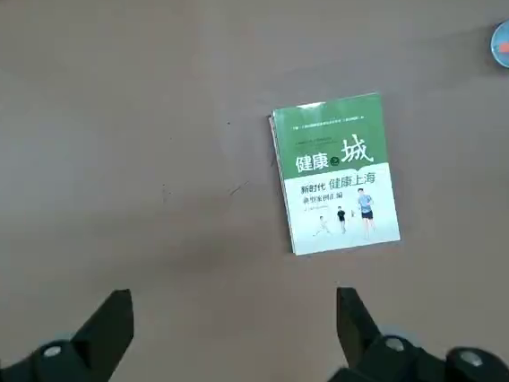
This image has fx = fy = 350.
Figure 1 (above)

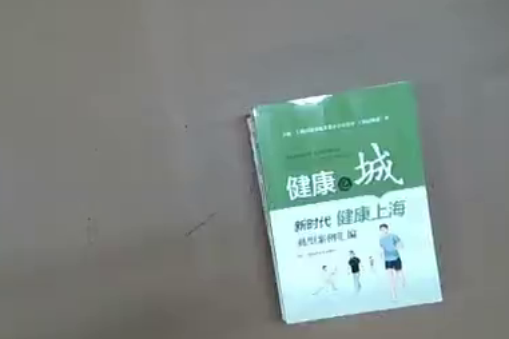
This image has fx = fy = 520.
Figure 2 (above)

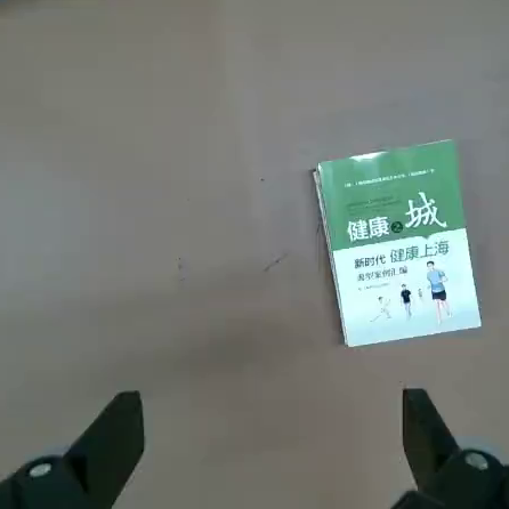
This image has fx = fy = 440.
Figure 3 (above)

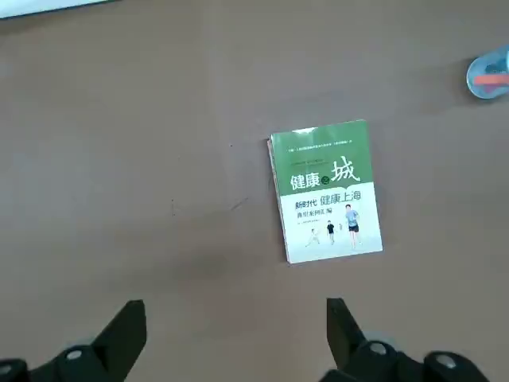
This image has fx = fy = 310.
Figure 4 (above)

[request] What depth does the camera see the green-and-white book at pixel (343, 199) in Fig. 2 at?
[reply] 558 mm
